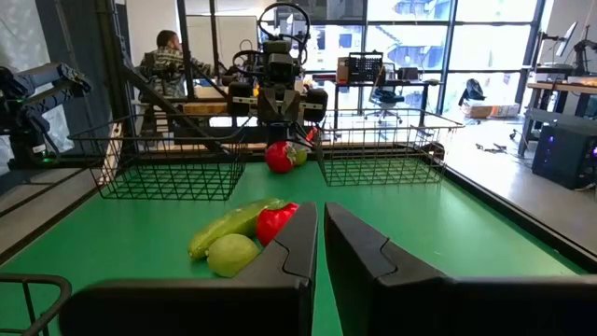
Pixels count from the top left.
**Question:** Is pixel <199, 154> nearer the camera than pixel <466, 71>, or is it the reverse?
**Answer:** Pixel <199, 154>

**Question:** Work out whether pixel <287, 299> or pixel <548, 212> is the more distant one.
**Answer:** Pixel <548, 212>

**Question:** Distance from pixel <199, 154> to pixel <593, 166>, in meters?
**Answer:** Approximately 3.70 m

